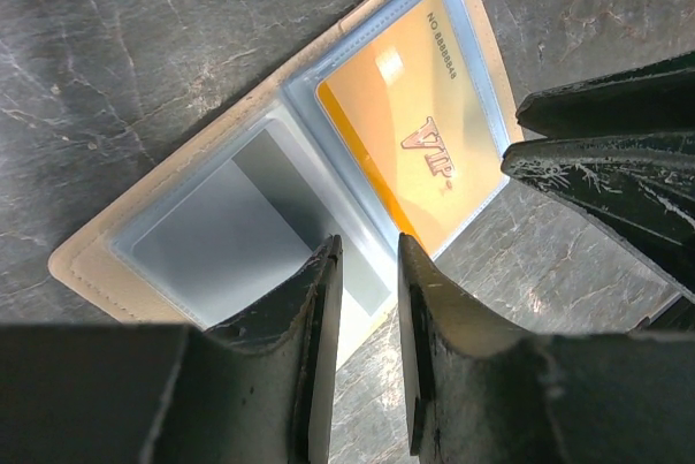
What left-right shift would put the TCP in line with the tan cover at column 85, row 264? Left by 7.4 centimeters.
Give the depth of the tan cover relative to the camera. 11.7 centimeters.
